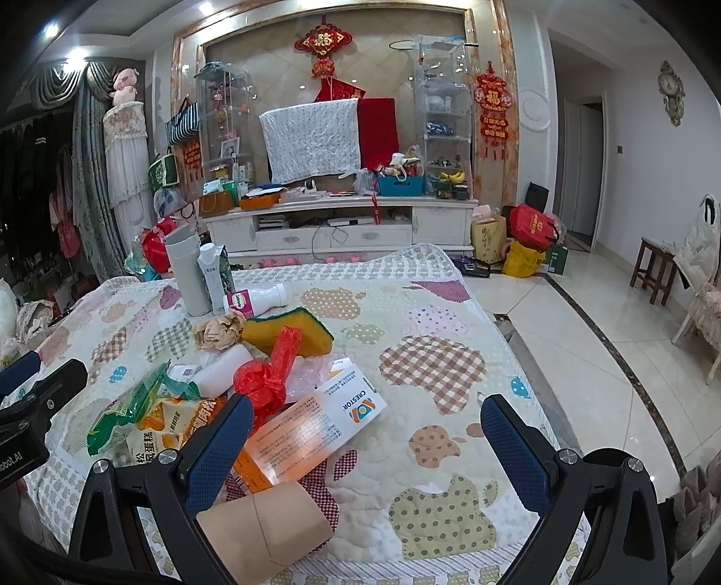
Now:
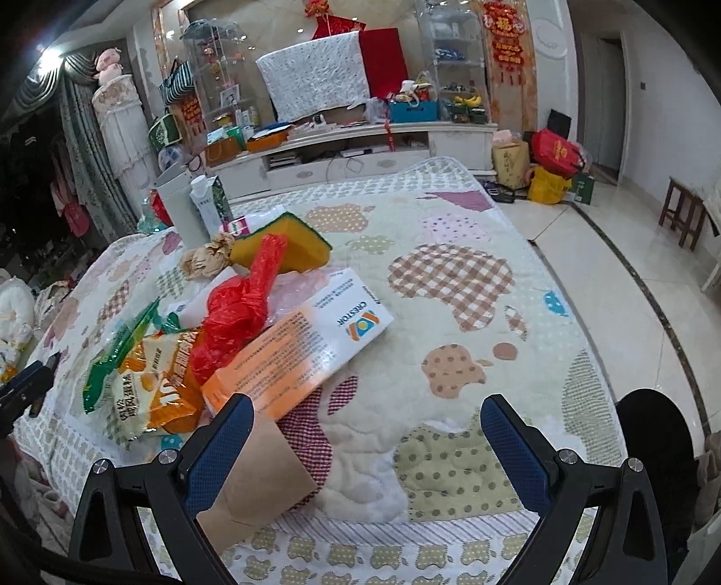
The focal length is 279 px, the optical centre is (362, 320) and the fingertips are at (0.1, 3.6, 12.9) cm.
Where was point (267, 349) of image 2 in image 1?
[285, 426]
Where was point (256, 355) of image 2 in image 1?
[276, 431]
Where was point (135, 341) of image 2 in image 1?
[151, 401]
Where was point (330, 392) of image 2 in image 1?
[335, 462]
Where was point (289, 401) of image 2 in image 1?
[303, 468]
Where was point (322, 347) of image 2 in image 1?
[330, 427]
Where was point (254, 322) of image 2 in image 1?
[276, 404]
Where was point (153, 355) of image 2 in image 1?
[171, 417]
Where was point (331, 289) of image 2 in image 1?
[338, 379]
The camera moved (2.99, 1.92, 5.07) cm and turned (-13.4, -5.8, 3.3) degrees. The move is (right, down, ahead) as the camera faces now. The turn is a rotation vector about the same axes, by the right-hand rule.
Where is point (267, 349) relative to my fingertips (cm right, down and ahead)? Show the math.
In image 1: (285, 426)
Lens distortion: small
With the camera's turn undone = (285, 426) rotated by (13.4, 5.8, -3.3) degrees = (322, 358)
Parallax in x = 322 - 267 = 55 px
Pixels from centre = 322 - 362 = -40 px
Depth = (focal length * move right - pixels from centre * move ahead) / parallax = (279 * 2.99 - (-40) * 5.07) / 55 = (834.21 - (-202.8)) / 55 = 1037.01 / 55 = 18.9 cm
Right of the camera ~ -6.7 cm
Down from the camera ~ 2.1 cm
From the fingertips = (right, down, depth) - fingertips = (-6.7, 2.1, 18.9) - (0.1, 3.6, 12.9) = (-6.8, -1.5, 6.0) cm
Is that point where the fingertips would close? no
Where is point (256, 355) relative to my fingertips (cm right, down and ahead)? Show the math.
In image 1: (276, 431)
Lens distortion: small
With the camera's turn undone = (276, 431) rotated by (13.4, 5.8, -3.3) degrees = (315, 362)
Parallax in x = 315 - 256 = 59 px
Pixels from centre = 315 - 362 = -47 px
Depth = (focal length * move right - pixels from centre * move ahead) / parallax = (279 * 2.99 - (-47) * 5.07) / 59 = (834.21 - (-238.29)) / 59 = 1072.5 / 59 = 18.2 cm
Right of the camera ~ -7.3 cm
Down from the camera ~ 2.4 cm
From the fingertips = (right, down, depth) - fingertips = (-7.3, 2.4, 18.2) - (0.1, 3.6, 12.9) = (-7.4, -1.2, 5.3) cm
Is that point where the fingertips would close? no
